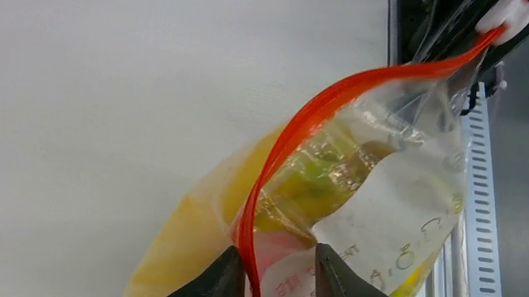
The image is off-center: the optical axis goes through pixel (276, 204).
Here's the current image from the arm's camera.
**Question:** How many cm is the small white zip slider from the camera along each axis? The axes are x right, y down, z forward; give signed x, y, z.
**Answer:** (7.5, -6.2, 12.2)

